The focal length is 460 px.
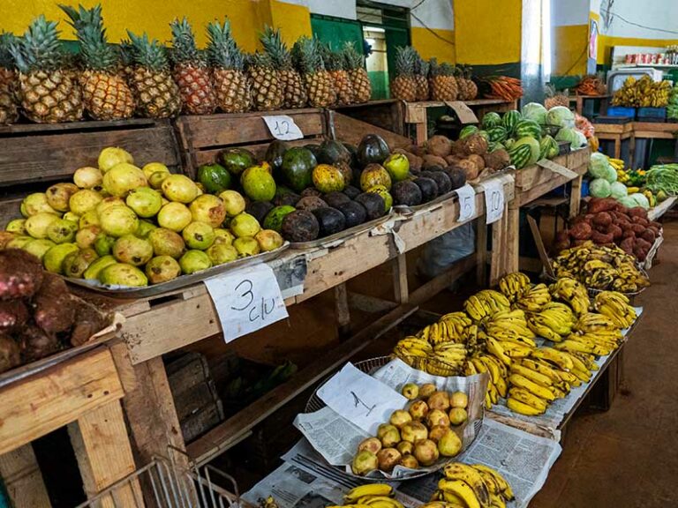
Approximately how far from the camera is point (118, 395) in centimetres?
121

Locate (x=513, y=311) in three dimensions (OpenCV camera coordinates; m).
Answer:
(1.07, 0.35, 2.80)

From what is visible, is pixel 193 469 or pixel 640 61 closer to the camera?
pixel 193 469

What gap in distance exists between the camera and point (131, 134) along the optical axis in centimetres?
220

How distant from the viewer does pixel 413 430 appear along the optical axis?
5.96 ft

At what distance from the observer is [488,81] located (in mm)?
5848

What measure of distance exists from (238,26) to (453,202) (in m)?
3.77

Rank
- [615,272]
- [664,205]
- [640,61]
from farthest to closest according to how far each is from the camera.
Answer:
[640,61] → [664,205] → [615,272]

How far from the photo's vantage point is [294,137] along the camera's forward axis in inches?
112

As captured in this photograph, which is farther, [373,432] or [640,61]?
[640,61]

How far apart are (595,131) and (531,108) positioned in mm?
3363

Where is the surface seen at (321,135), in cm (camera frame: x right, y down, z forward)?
(-12, -83, 322)

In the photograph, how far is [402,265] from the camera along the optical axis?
3.28 m

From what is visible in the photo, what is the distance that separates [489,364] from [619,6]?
12.9 meters

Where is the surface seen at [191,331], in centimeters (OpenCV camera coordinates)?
(-45, 24, 141)

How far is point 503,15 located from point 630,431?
20.5ft

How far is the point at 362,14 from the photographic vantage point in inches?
274

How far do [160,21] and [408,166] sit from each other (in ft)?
10.9

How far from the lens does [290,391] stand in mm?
2268

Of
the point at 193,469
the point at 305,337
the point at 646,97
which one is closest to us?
the point at 193,469

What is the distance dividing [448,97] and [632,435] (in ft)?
11.5

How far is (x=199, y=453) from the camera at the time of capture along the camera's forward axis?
1.87 meters

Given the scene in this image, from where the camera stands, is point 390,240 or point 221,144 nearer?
point 390,240
